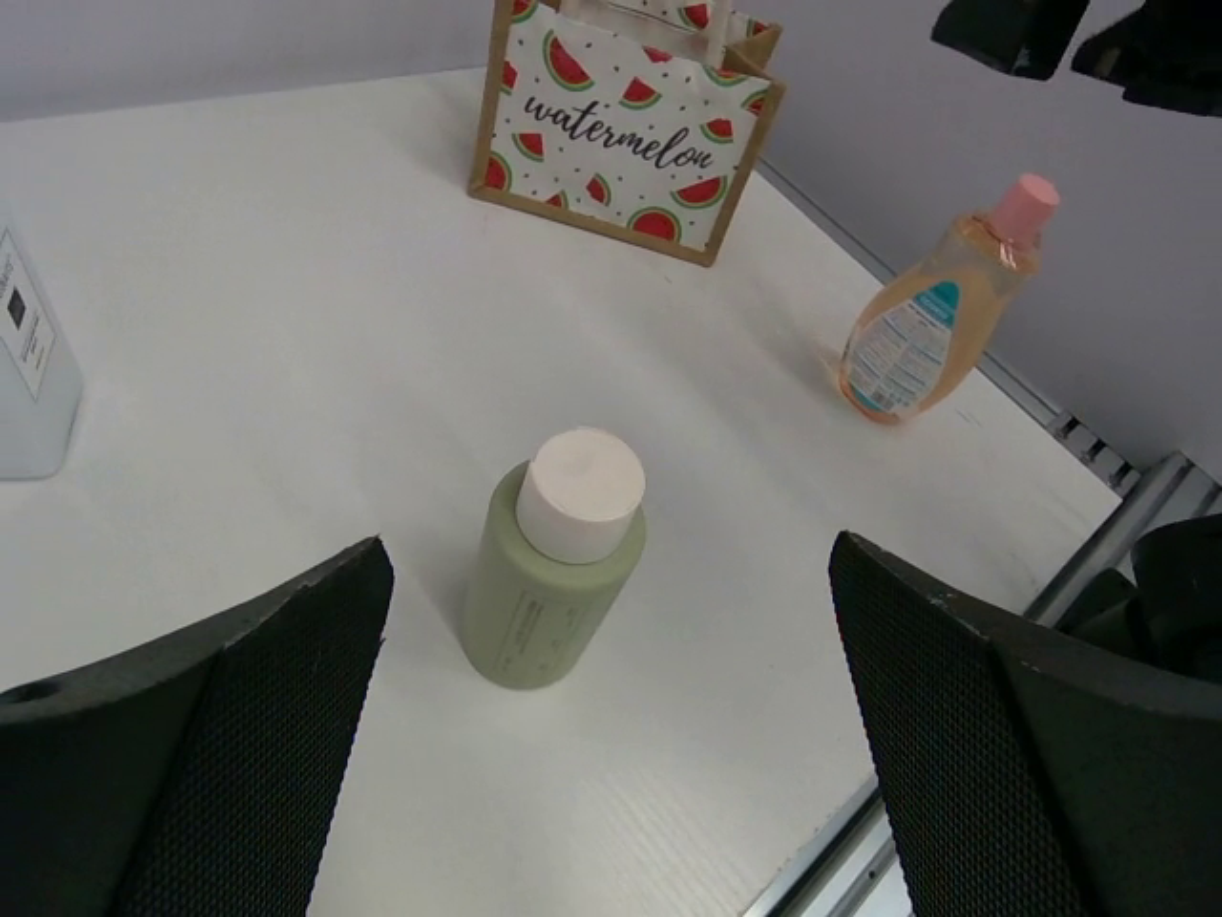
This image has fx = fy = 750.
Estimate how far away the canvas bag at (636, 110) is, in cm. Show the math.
Real span ≈ 20.3 cm
Endpoints: (489, 66), (760, 147)
Span in pixels = √((760 - 489)² + (147 - 66)²) = 283 px
Depth = focal length × real span / span in pixels = 750 × 20.3 / 283 = 53.8 cm
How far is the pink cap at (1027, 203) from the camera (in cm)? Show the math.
Real span ≈ 4.0 cm
Endpoints: (1004, 237), (1046, 178)
Span in pixels = √((1046 - 1004)² + (237 - 178)²) = 72 px
Depth = focal length × real span / span in pixels = 750 × 4.0 / 72 = 41.7 cm
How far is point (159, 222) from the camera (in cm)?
49.0
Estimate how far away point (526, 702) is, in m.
0.373
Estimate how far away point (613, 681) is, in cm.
39.0
